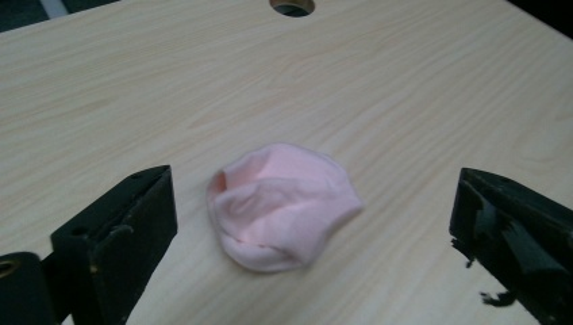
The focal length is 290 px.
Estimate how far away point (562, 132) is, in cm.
25.6
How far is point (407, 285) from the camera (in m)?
0.175
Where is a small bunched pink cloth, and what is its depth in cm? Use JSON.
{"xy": [281, 205], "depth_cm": 17.2}
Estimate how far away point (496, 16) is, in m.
0.338
